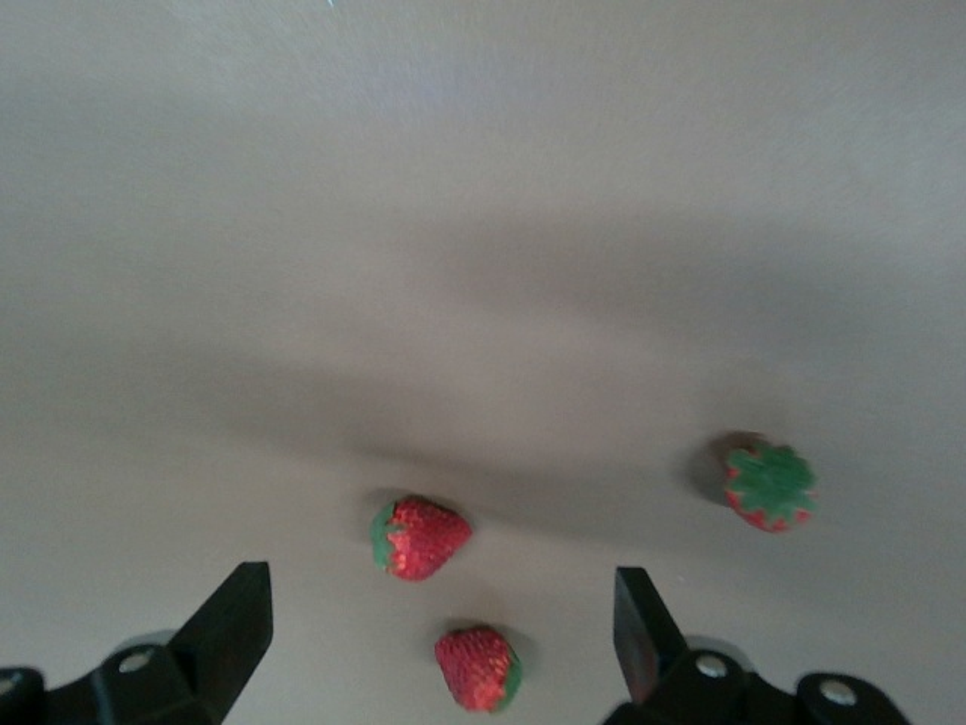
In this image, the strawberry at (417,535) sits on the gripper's left.
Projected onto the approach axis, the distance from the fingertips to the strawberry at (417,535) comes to 6.2 cm.
